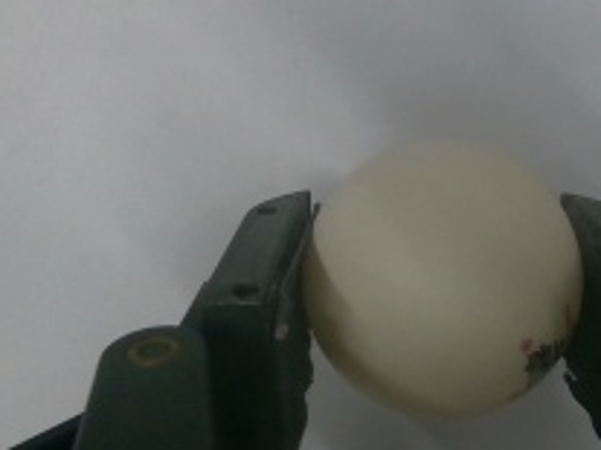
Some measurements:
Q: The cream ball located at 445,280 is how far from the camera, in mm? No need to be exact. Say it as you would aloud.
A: sixty-six millimetres
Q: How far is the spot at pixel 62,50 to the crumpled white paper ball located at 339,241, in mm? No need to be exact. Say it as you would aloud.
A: no crumpled white paper ball in view
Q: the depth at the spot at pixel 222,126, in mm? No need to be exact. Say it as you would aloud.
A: one hundred thirty-one millimetres
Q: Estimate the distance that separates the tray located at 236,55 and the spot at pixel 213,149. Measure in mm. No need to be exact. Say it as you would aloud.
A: not in frame
